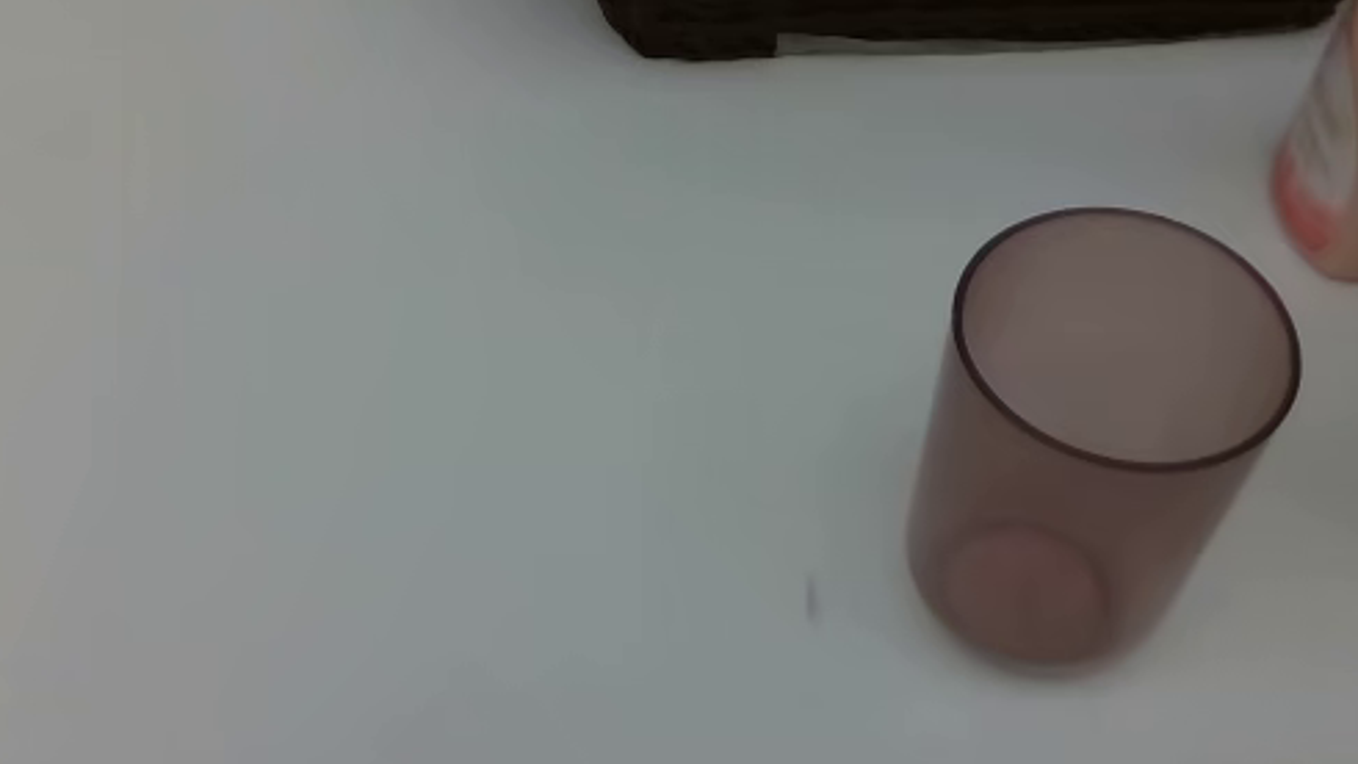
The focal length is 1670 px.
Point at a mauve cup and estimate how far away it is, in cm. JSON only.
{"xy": [1115, 386], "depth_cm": 37.7}
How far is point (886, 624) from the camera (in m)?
0.41
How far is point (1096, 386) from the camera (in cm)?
37.8
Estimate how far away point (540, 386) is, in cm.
45.3
